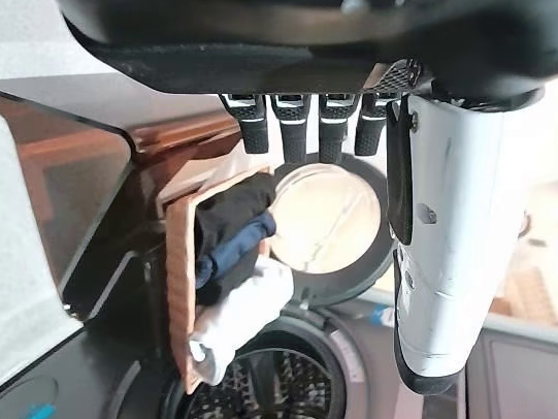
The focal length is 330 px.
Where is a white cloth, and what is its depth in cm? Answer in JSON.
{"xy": [227, 325], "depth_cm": 53.8}
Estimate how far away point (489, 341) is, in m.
0.629
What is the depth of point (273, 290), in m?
0.657
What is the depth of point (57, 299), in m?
0.599
